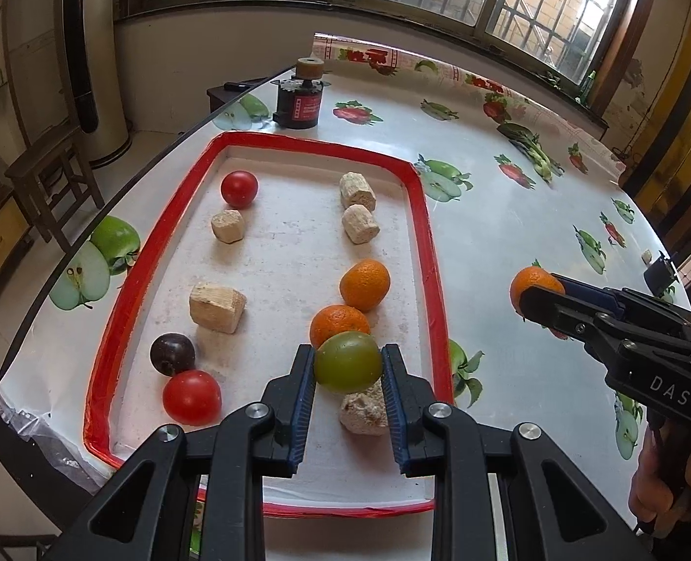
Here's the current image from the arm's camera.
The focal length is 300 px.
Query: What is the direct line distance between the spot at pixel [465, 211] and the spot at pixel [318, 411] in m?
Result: 0.260
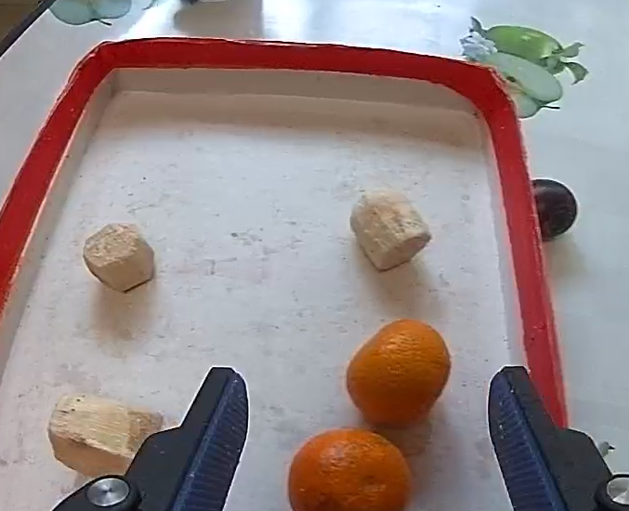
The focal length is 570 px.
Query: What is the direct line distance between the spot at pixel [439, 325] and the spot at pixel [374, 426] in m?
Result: 0.048
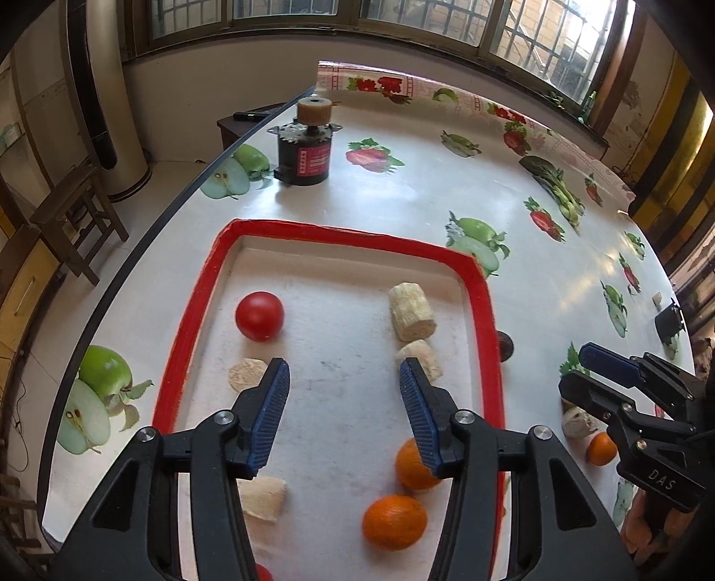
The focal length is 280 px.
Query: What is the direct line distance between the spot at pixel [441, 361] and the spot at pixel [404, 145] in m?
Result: 0.318
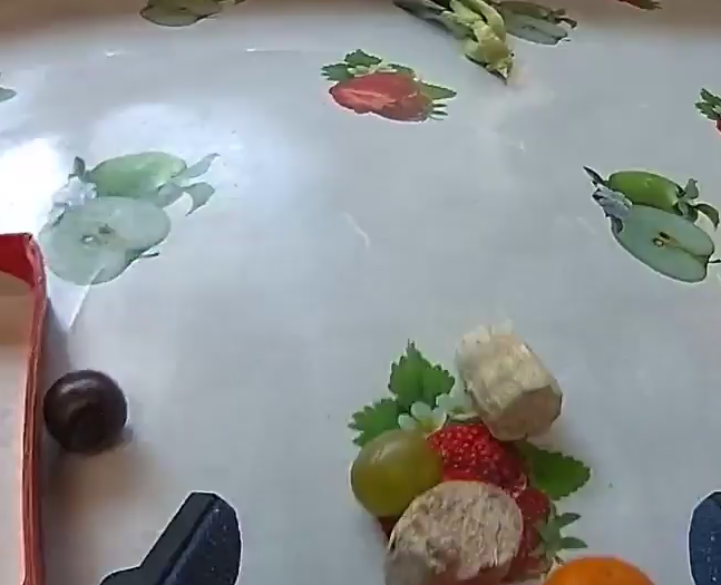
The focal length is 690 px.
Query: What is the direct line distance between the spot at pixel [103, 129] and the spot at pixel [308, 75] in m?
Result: 0.094
